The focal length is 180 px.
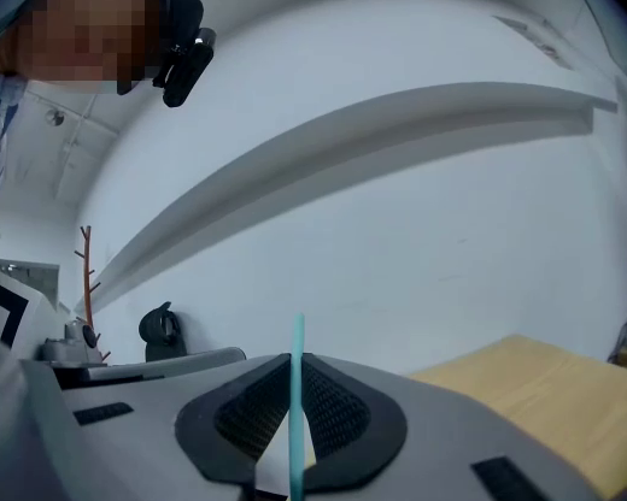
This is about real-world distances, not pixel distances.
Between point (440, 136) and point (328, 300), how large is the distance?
26.94 inches

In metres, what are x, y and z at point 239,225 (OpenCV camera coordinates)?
(-0.280, -0.097, 0.654)

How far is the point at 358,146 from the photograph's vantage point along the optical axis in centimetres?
59.0

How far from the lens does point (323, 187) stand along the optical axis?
0.597 meters

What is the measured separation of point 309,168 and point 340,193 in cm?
15.4

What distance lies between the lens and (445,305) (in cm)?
44.5

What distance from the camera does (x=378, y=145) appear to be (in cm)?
57.5

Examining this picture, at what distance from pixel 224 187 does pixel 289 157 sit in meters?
0.258

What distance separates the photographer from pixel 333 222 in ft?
1.865

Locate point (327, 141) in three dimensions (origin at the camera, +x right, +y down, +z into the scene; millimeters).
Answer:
(50, -359, 558)

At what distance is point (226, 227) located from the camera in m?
0.670

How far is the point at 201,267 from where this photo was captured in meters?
0.670

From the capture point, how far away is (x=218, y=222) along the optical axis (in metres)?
0.685

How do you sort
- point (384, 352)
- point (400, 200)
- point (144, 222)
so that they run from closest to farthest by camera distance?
point (384, 352) → point (400, 200) → point (144, 222)

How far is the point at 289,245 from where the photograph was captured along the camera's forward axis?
1.937ft

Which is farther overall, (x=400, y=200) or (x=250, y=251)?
(x=250, y=251)

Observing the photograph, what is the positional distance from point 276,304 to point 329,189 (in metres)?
0.415

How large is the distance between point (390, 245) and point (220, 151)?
2.050 ft

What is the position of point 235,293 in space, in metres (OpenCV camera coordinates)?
(-0.281, 0.154, 0.610)

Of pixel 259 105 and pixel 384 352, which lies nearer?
pixel 384 352

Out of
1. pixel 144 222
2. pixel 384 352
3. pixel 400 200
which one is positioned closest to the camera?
pixel 384 352

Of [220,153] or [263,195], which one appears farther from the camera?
[263,195]

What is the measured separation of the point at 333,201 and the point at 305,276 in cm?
25.5
